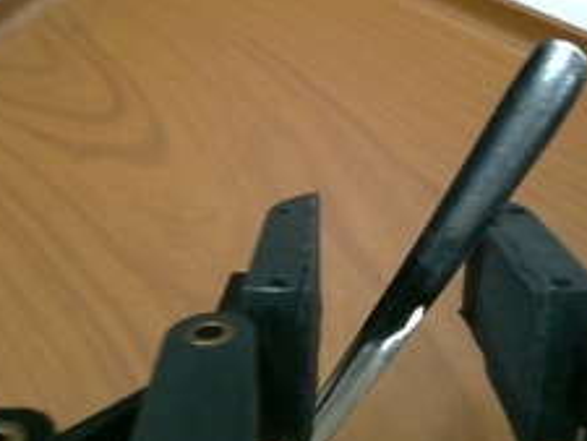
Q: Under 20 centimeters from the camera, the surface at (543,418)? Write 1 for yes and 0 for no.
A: 1
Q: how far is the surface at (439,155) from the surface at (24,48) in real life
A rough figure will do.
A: 22 centimeters
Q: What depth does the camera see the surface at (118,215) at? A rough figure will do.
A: 21 centimeters
